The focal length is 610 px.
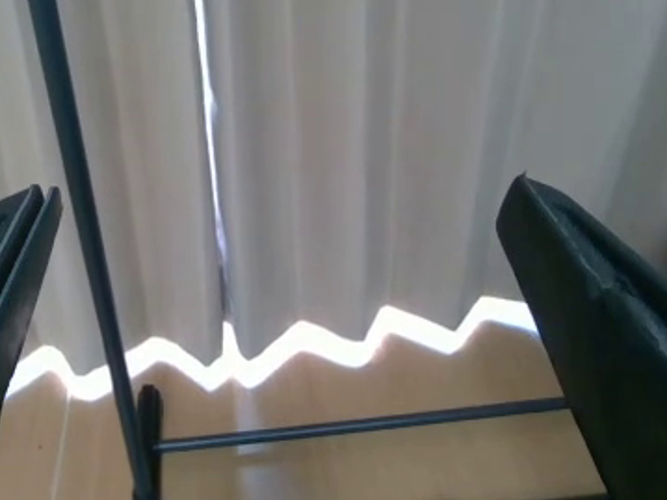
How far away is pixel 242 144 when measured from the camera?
32.51 inches

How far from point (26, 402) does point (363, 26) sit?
0.79m

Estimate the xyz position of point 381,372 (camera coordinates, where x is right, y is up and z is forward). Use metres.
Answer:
(0.075, -0.202, 1.041)

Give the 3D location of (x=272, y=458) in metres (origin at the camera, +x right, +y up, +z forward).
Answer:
(-0.093, -0.306, 0.901)

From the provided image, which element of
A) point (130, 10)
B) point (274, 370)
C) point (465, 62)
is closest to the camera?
point (130, 10)

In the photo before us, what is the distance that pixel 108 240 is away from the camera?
849 mm

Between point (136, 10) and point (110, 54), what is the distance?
0.218 ft

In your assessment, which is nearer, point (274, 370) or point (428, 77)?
point (428, 77)

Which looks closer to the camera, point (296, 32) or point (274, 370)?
point (296, 32)

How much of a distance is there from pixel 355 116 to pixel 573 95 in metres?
0.31

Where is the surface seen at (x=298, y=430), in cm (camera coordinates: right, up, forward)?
(-5.6, -26.7, 91.6)

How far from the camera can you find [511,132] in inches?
36.24

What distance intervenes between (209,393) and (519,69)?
2.196ft

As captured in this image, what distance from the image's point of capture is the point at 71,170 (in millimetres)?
527

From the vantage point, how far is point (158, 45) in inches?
28.70

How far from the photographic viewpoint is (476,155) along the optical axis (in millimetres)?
922

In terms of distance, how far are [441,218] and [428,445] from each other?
1.119 feet

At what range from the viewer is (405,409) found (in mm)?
990

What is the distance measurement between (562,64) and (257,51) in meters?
0.42

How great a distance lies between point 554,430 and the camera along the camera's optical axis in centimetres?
97.6

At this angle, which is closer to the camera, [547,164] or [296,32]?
[296,32]

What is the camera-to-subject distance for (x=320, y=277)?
3.282 ft

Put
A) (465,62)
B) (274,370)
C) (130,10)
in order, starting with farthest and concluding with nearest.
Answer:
(274,370), (465,62), (130,10)
